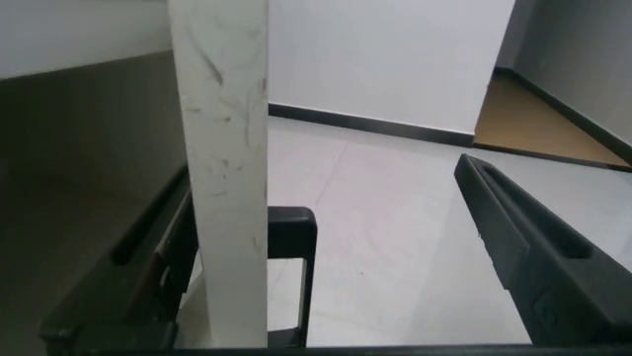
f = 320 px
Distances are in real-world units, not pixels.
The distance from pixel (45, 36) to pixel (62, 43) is 1.3 centimeters.
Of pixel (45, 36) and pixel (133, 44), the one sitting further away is pixel (133, 44).
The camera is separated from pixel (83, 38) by 24.3 centimeters.
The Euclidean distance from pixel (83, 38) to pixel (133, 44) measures 5.5 centimeters.
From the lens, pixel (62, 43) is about 22.8 centimeters away.
